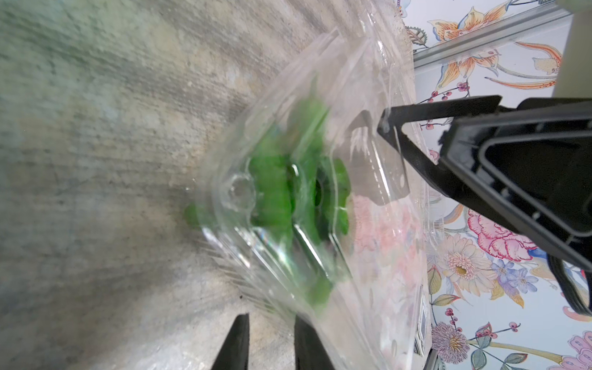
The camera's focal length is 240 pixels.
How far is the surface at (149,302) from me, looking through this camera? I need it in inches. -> 3.8 inches
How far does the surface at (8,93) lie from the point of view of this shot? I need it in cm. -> 6.8 centimetres
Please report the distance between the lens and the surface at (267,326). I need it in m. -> 0.155 metres
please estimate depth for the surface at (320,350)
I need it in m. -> 0.074 metres
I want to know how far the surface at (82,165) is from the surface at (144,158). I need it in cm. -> 2.2 centimetres
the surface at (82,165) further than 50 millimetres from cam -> yes
